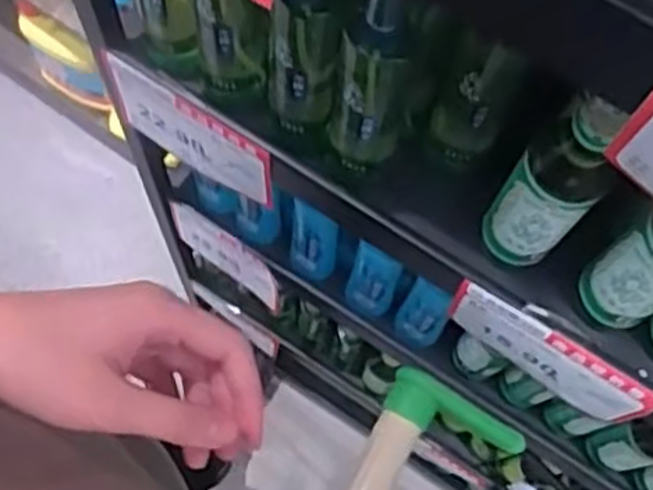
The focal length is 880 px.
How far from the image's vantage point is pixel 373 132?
20.82 inches

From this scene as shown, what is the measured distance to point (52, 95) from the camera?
4.644ft

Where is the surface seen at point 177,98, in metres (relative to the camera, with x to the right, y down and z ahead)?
(-0.102, -0.100, 0.595)

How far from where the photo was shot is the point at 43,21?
1225 millimetres

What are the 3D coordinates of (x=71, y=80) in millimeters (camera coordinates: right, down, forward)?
(-386, -250, 1320)

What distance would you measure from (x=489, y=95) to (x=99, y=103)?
955mm

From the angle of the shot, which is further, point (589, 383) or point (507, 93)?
point (589, 383)

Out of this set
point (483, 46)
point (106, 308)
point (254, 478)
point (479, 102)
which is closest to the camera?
point (106, 308)

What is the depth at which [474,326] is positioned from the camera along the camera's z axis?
62.8 cm

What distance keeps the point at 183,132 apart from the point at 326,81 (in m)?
0.15

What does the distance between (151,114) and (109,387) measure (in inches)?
13.10

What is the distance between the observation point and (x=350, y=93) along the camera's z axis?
0.49 m

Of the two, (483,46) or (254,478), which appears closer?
(483,46)

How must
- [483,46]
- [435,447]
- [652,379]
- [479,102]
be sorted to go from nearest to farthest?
[483,46], [479,102], [652,379], [435,447]

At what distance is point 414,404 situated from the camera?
544 mm

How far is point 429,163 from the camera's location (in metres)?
0.61

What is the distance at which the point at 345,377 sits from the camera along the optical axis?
111.9 cm

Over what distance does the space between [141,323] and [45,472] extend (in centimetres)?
7.9

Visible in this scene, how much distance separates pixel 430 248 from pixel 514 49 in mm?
163

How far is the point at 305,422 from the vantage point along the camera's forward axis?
1398 mm

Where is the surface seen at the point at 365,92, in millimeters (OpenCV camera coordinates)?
(22, -86, 496)

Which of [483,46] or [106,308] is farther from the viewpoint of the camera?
[483,46]

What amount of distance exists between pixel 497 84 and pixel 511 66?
0.02 metres
